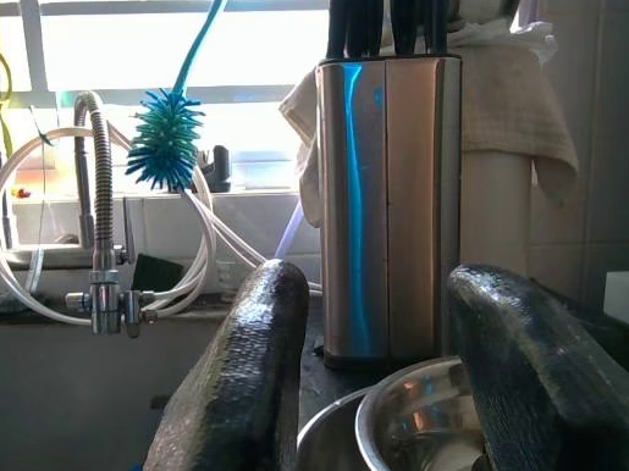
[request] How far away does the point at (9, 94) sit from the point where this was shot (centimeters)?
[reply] I'd estimate 59.3 centimeters.
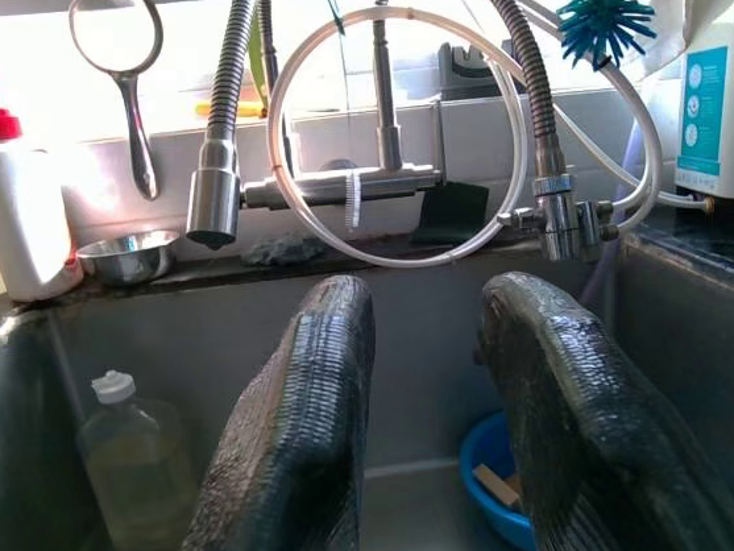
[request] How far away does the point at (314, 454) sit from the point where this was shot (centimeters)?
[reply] I'd estimate 5.7 centimeters.
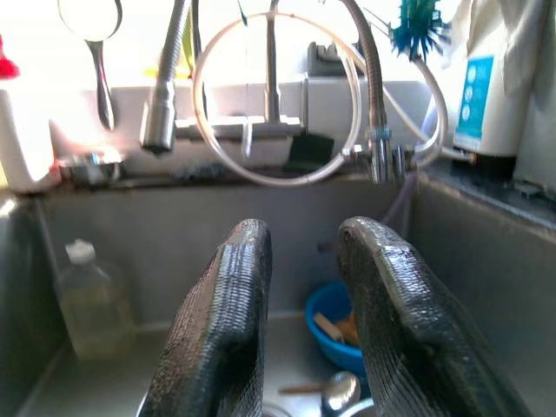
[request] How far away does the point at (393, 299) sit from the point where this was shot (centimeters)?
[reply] I'd estimate 6.2 centimeters.
